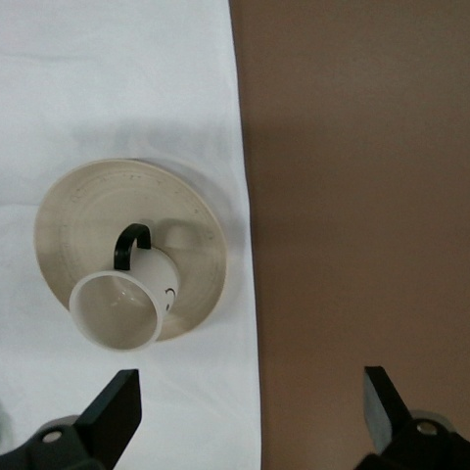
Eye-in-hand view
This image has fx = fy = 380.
* **claw tip to the plate located at [79, 206] distance:** 35.3 cm
* **TCP to the mug located at [118, 308] along tool axis:** 29.9 cm
* **the mug located at [118, 308] side relative to gripper (left/right):** left
